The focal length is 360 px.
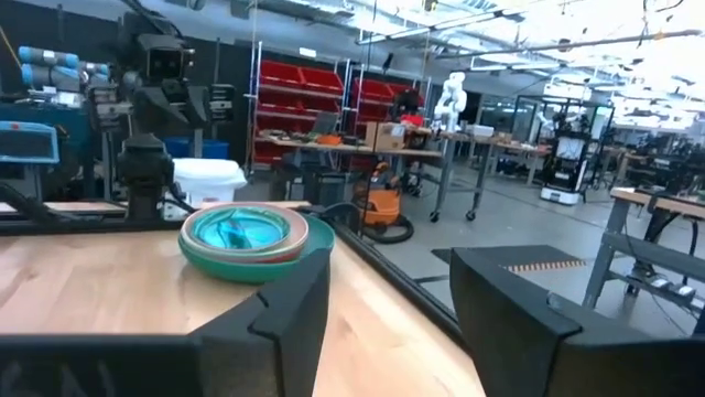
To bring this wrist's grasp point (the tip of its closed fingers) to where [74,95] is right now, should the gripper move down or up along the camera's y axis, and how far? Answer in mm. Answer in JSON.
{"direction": "up", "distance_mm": 699}

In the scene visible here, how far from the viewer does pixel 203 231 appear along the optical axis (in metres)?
0.56

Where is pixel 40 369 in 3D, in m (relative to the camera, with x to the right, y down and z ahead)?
(-0.032, 0.017, 0.036)

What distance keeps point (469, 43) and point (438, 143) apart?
262.8 cm

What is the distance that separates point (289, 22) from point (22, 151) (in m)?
3.67

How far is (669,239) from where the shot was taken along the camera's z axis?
2.55 m

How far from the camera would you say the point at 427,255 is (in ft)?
9.85

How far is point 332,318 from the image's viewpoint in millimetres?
463

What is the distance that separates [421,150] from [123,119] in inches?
132.01

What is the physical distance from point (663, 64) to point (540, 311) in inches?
274.33

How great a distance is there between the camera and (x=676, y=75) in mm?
5015

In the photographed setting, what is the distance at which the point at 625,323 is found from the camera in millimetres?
2264

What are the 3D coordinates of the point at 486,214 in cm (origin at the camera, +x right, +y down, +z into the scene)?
(165.6, 16.5, 445.1)

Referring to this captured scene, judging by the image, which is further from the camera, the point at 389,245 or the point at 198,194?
the point at 389,245

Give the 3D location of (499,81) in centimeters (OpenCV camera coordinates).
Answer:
(243.6, -200.9, 593.1)

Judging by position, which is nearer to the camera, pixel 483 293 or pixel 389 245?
pixel 483 293

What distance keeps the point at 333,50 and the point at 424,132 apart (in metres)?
2.19

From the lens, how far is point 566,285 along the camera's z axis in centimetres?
274.2

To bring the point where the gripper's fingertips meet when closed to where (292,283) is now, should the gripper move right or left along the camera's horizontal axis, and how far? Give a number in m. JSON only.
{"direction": "left", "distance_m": 0.024}

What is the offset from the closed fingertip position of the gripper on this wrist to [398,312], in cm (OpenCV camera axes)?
(5.1, 13.7, 38.8)

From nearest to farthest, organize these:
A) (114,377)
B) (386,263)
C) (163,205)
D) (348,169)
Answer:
(114,377) → (386,263) → (163,205) → (348,169)

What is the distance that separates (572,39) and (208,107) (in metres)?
6.38

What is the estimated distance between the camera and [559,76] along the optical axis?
573.5 cm

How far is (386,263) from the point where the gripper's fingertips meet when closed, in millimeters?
515

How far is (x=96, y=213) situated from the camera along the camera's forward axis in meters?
0.66

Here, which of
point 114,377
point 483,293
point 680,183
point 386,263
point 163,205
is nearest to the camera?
point 114,377

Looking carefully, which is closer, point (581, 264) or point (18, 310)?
point (18, 310)
